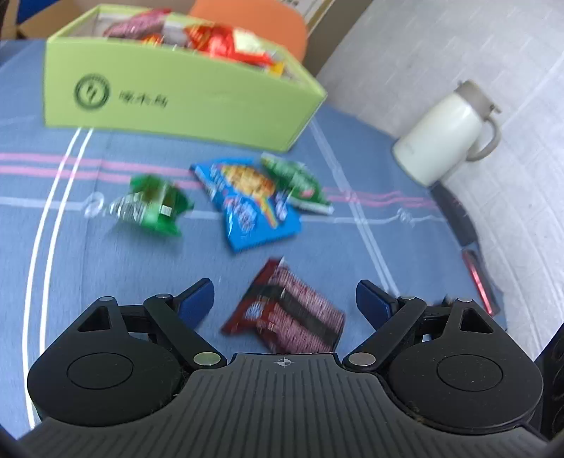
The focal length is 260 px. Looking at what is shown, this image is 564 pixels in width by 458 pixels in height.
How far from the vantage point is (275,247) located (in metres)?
0.224

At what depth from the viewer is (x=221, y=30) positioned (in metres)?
0.231

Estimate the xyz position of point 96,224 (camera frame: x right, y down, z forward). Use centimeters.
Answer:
(-13.4, 0.1, 15.1)

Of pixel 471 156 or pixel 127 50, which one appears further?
pixel 471 156

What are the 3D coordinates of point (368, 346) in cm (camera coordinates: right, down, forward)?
(2.3, 3.5, 6.7)

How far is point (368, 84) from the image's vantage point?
81.2 centimetres

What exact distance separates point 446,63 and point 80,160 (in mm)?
837

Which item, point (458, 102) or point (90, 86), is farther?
point (458, 102)

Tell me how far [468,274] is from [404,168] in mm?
265

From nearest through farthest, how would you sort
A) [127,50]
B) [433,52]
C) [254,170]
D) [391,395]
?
[391,395]
[127,50]
[254,170]
[433,52]

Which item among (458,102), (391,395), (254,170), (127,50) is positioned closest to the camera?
(391,395)

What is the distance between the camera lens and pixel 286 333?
0.152 m

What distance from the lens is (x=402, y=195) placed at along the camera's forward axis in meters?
0.439

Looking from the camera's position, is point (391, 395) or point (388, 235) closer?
point (391, 395)

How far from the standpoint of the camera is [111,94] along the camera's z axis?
172mm

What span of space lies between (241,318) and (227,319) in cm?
1.6

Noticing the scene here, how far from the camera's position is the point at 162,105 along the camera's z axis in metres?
0.206

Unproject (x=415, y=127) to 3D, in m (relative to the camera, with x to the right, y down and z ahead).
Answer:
(0.287, -0.215, 0.517)

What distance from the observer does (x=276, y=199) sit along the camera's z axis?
22.4cm

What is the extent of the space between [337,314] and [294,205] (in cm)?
10.9

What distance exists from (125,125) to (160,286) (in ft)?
0.524

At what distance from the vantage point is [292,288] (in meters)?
0.175

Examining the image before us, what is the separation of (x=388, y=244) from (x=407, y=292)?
6.9cm
